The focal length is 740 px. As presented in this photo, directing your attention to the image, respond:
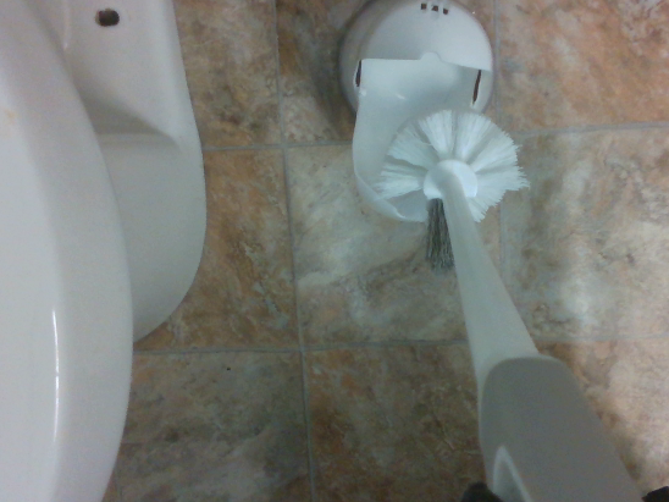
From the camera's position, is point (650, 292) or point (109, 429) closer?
point (109, 429)

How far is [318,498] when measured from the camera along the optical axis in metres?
0.752

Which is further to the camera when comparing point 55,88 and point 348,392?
point 348,392

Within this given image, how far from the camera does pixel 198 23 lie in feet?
2.168

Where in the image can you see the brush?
(454, 163)

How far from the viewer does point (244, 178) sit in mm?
686

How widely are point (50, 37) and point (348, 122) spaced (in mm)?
342

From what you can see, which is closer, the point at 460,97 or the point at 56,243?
the point at 56,243

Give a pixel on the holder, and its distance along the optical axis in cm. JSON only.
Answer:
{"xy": [418, 71], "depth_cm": 55.2}

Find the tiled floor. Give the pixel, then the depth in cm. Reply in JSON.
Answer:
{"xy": [623, 260], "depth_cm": 67.6}

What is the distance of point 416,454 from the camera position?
73.3 centimetres

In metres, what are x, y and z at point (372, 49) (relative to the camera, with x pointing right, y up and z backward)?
(0.026, 0.136, -0.495)

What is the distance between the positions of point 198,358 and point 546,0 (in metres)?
0.459

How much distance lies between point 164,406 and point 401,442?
235 millimetres

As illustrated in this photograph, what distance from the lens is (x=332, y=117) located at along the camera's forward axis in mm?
670

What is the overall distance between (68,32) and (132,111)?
0.086 metres

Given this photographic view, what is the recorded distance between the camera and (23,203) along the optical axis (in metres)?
0.325

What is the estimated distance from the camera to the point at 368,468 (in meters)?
0.740

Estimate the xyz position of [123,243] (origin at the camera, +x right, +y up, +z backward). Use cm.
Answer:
(-10.6, 0.4, -37.9)

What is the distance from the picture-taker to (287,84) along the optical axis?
66.6 cm

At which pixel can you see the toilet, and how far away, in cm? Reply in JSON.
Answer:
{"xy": [48, 247], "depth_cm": 32.8}
